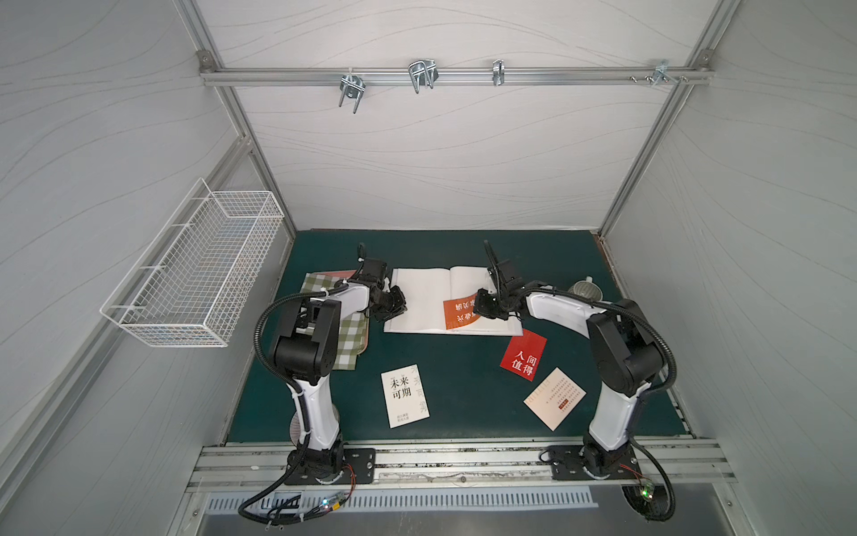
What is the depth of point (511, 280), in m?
0.777
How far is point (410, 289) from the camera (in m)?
1.063
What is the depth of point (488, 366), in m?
0.911
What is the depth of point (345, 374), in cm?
89.8
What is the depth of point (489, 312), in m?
0.867
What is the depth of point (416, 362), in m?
0.916
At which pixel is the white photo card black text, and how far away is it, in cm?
(406, 403), 84.4 cm
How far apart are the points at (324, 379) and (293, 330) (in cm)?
10.7
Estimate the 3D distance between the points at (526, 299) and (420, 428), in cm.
42.1
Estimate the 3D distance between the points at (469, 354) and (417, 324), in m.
0.180
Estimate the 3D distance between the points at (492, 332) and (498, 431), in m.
0.268
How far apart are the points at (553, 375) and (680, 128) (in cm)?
76.4
